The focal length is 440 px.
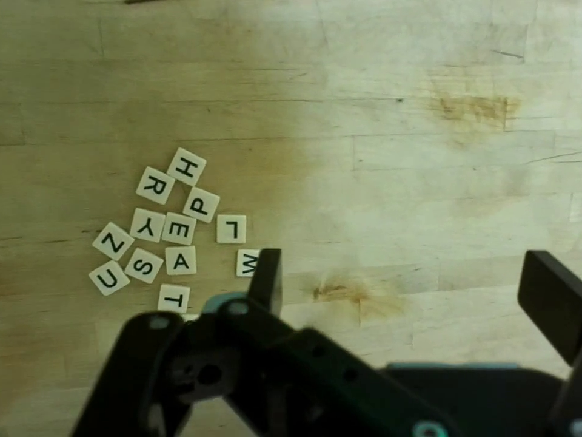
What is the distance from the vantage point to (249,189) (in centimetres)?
29.5

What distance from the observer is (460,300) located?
334 mm

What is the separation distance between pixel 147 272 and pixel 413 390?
0.241 m

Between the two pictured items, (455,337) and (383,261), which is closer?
(383,261)

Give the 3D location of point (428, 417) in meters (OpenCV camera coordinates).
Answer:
(0.022, 0.032, 0.070)

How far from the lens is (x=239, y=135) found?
28.6 centimetres

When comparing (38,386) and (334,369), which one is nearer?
(334,369)

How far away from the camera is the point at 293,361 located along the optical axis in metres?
0.088

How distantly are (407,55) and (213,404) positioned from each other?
0.913ft

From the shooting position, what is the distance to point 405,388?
3.04 inches

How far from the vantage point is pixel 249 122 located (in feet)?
0.934

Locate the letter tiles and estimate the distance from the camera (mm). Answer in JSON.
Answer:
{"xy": [179, 229], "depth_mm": 291}

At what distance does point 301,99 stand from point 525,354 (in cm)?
27.2

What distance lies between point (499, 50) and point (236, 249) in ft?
0.731

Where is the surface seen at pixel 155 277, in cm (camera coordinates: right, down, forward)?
(-9.0, 3.9, 30.1)

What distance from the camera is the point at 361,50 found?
0.928ft

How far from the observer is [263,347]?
9.4cm

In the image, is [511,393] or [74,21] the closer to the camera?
[511,393]
